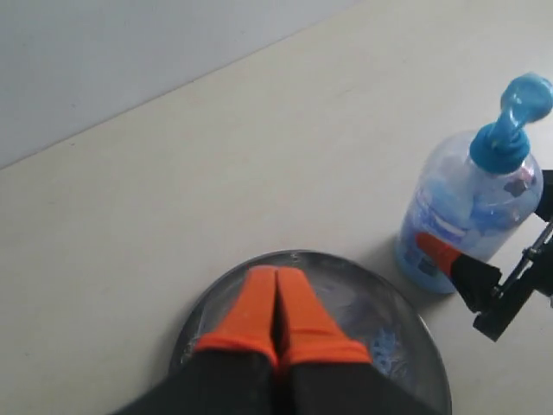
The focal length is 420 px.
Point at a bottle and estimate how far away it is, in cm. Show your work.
Location: (466, 207)
Edges: (441, 143), (523, 221)
Apparent size = √((523 − 441)² + (221 − 143)²) = 113 px
Actual size ≈ 8.8 cm
Distance from the camera = focal length × actual size ÷ apparent size = 420 × 8.8 ÷ 113 = 32.7 cm
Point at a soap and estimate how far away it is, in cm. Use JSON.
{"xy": [384, 351], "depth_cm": 42.0}
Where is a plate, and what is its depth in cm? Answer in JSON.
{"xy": [346, 268], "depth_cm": 45.4}
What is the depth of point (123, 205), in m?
0.50
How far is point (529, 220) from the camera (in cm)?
50.6
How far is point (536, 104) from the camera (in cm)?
27.5
